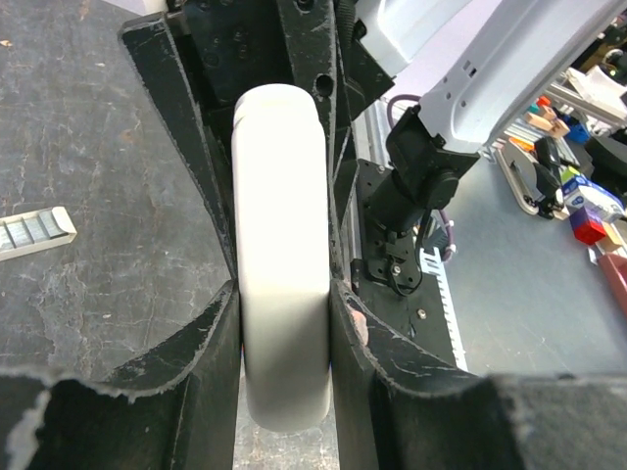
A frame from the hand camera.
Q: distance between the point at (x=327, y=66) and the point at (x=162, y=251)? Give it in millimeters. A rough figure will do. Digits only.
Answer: 269
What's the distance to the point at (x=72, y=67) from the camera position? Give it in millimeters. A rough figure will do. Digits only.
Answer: 473
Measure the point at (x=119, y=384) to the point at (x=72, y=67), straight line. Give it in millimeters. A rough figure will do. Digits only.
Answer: 526
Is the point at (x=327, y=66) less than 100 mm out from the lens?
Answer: No
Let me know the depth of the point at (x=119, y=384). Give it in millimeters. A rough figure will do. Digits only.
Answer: 63
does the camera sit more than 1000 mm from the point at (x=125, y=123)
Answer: No
